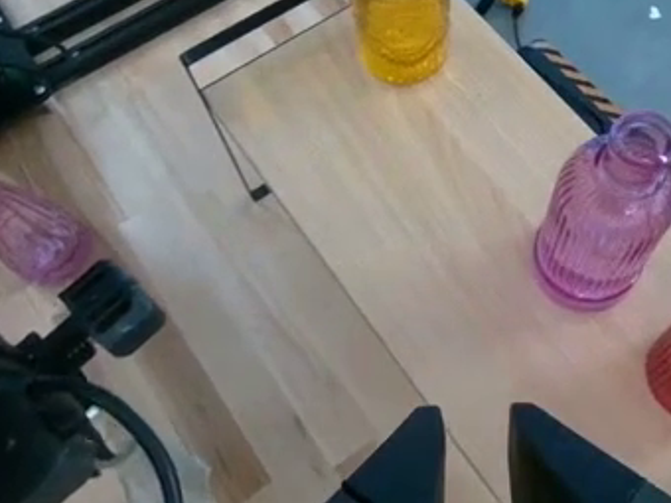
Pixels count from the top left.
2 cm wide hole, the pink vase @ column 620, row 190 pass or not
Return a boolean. false
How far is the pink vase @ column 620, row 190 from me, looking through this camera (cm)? 28.9 cm
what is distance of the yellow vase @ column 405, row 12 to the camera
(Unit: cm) 38.3 cm
